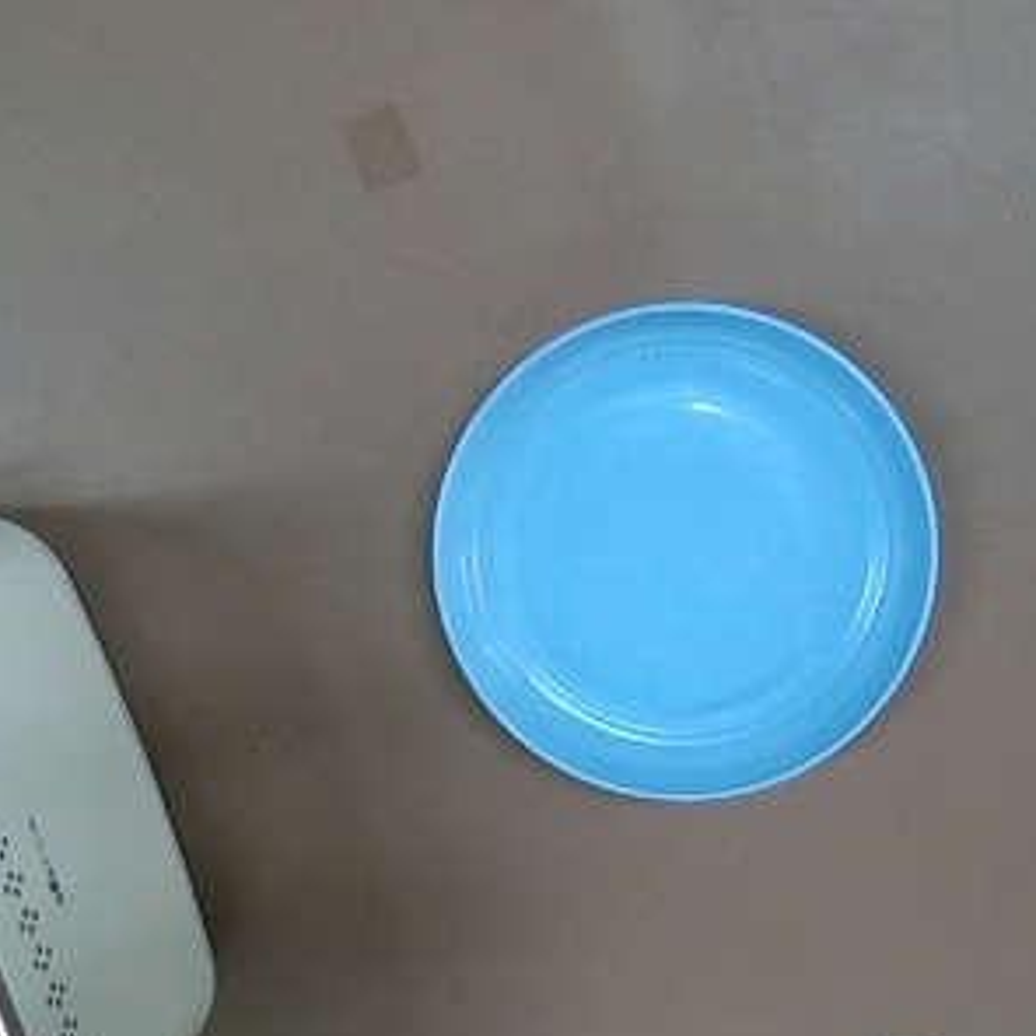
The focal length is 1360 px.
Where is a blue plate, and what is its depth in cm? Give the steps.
Location: (687, 554)
Opposite edges: (435, 553), (936, 553)
Apparent size = 936 - 435 = 501 px
True size ~ 19.8 cm
Depth = focal length * true size / apparent size = 1360 * 19.8 / 501 = 53.7 cm
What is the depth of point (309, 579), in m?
0.565
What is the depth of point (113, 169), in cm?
54.3
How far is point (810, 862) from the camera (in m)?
0.576
